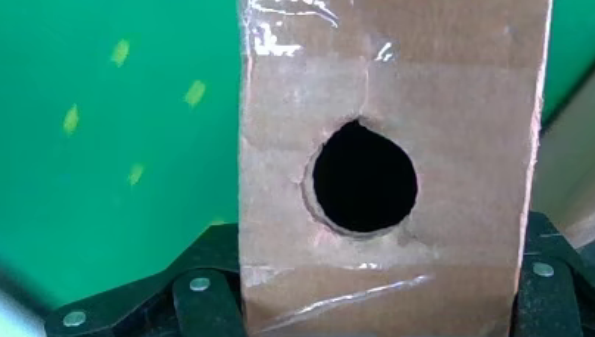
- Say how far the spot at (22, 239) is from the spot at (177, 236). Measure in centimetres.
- Approximately 12.0 centimetres.
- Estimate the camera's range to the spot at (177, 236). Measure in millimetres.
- 465 millimetres.
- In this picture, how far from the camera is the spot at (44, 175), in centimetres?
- The spot at (44, 175) sits about 47.8 centimetres away.
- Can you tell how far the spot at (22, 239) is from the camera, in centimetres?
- The camera is 48.9 centimetres from the spot at (22, 239).
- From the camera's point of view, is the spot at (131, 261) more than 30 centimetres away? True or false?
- True.
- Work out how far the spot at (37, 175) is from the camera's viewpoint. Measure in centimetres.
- It's 47.9 centimetres away.
